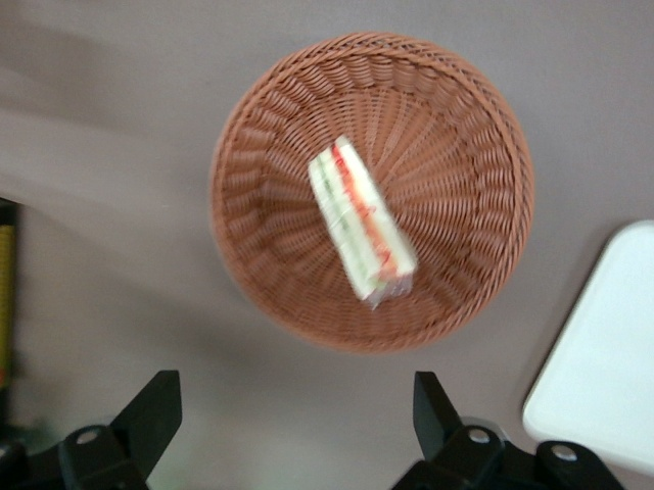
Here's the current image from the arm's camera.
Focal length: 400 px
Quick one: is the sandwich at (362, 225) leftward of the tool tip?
No
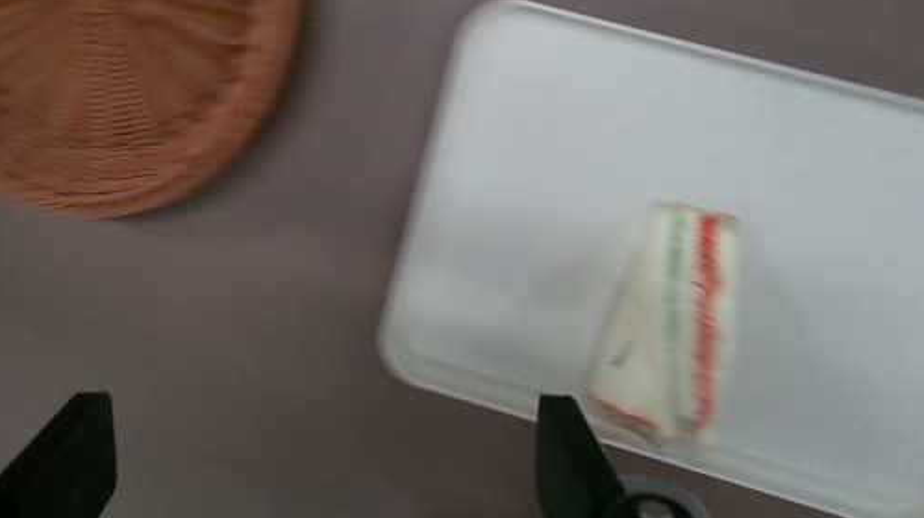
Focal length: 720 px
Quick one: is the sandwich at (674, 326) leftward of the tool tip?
No
